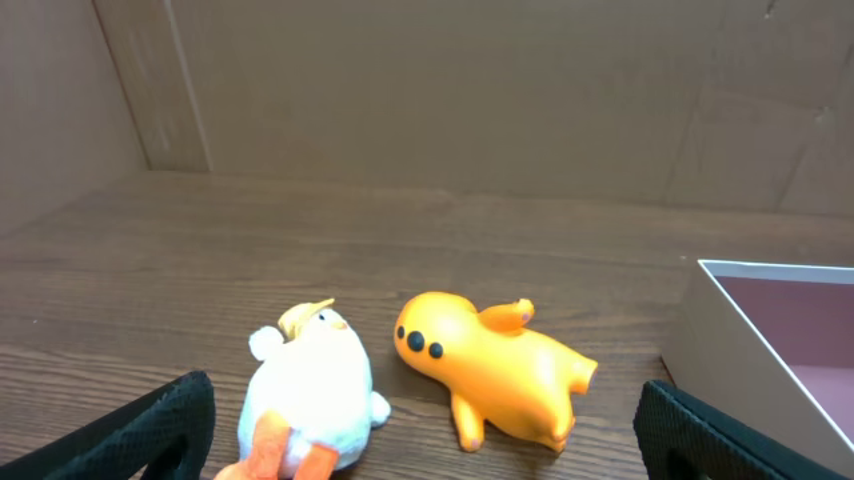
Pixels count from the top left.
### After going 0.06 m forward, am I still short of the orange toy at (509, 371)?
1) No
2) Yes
2)

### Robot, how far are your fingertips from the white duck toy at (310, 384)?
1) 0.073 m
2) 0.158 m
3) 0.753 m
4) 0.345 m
2)

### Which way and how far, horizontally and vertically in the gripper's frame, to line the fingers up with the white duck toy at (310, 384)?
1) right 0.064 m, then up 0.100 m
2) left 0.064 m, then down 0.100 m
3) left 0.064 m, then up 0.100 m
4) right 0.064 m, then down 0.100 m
2)

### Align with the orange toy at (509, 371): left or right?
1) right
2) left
1)

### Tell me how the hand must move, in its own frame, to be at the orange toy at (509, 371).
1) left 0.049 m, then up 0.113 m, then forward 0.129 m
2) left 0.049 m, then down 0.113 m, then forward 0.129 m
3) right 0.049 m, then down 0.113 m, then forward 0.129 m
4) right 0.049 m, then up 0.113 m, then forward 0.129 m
3)

